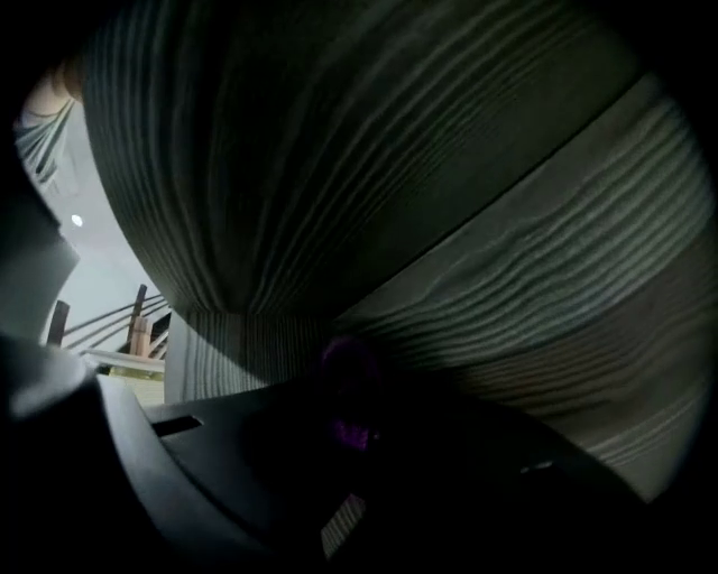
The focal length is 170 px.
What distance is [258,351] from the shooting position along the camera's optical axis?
0.326 feet

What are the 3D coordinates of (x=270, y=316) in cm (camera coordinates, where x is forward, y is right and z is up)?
(11.5, -6.5, -2.2)

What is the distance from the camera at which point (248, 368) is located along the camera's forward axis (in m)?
0.09

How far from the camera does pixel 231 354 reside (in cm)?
8.8

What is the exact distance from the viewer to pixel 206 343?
8.1 cm

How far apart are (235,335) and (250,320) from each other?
0.051ft

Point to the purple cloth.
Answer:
(347, 364)

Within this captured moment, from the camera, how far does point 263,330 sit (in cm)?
10.8

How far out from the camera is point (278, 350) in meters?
0.11

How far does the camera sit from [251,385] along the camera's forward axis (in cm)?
8.6

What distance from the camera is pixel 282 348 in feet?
0.36

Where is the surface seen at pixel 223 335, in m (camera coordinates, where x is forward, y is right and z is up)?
(0.091, -0.088, -0.032)
